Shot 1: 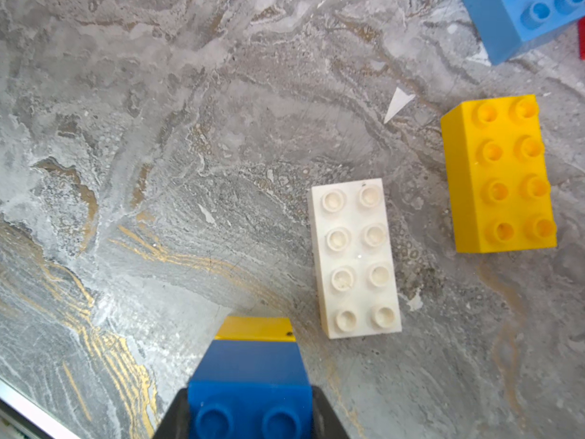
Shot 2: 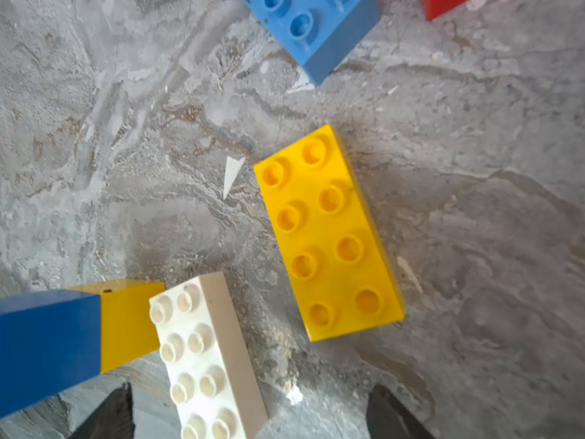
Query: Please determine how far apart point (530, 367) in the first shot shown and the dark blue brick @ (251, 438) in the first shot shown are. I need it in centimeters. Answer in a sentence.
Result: I'd say 15.4 centimetres.
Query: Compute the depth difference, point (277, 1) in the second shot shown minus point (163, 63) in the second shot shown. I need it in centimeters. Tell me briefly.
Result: Close to -4.5 centimetres.
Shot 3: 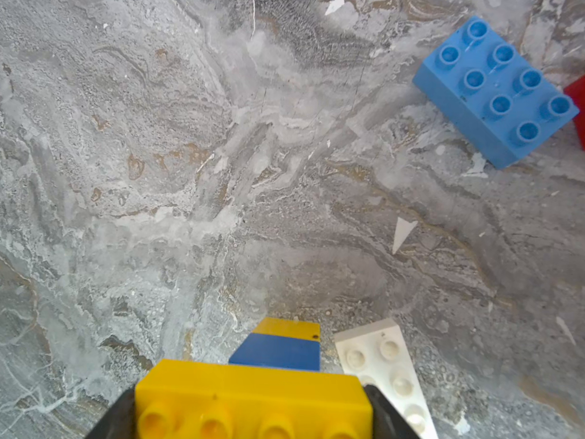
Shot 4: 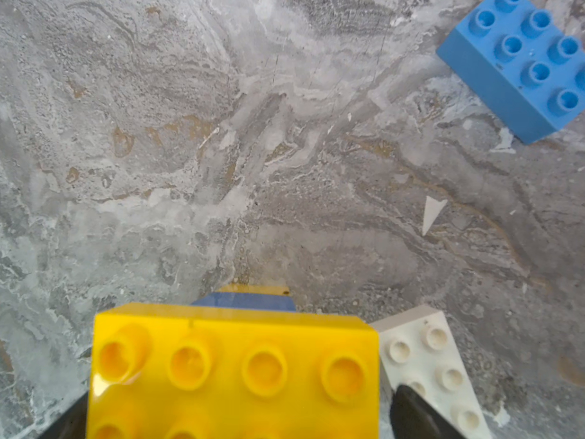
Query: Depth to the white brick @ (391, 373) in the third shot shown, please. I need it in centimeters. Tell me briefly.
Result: About 15.7 centimetres from the camera.
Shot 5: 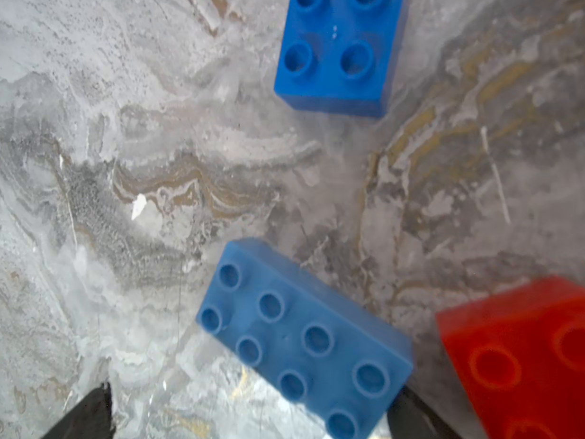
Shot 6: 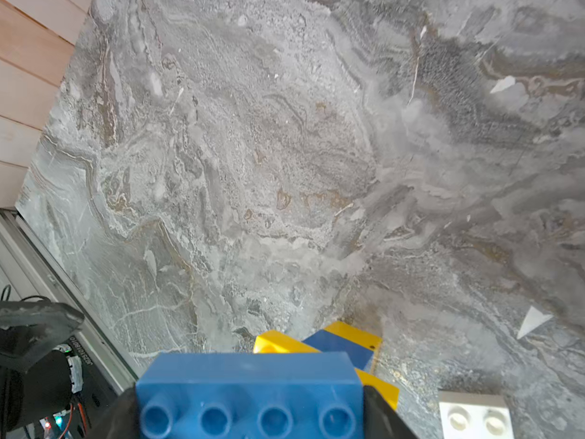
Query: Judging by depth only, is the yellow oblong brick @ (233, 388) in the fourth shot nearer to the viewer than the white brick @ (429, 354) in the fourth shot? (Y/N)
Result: Y
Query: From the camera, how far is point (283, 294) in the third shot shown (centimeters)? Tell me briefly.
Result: Around 18.5 centimetres.
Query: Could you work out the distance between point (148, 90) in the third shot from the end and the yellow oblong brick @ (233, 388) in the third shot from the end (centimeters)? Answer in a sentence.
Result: That's roughly 16.5 centimetres.
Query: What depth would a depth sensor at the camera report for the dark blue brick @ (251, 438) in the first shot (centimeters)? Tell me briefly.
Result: Around 7.7 centimetres.
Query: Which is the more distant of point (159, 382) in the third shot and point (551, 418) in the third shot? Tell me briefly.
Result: Point (551, 418) in the third shot, by depth.
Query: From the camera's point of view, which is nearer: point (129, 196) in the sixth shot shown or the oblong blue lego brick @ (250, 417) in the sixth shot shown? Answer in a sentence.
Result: It looks like the oblong blue lego brick @ (250, 417) in the sixth shot shown is nearer.
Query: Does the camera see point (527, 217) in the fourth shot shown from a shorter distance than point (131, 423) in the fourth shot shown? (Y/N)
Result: N
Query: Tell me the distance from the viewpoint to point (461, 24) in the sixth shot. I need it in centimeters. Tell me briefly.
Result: Depth: 22.9 centimetres.
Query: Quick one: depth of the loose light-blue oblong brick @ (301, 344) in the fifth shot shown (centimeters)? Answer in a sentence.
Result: Its depth is about 9.6 centimetres.
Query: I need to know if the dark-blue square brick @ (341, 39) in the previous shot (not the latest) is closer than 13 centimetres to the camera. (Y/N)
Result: Y
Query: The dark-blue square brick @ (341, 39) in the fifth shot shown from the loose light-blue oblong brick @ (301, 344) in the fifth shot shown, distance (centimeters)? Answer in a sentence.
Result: That's roughly 8.3 centimetres.
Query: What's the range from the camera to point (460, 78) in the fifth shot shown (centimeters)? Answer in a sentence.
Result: The depth is 10.1 centimetres.
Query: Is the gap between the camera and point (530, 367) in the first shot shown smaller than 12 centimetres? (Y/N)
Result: N
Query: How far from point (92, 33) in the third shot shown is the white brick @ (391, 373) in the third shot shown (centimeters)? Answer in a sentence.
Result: The distance is about 27.8 centimetres.
